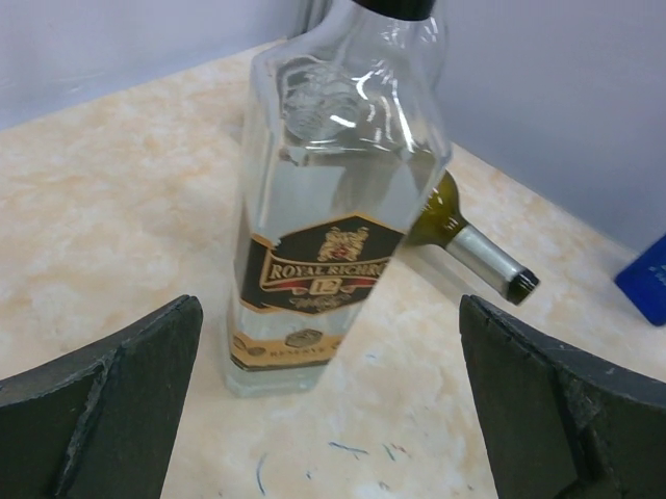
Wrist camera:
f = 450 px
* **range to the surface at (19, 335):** 26 centimetres.
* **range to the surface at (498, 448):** 12 centimetres.
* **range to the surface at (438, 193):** 36 centimetres.
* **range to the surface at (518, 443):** 10 centimetres.
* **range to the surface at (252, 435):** 26 centimetres.
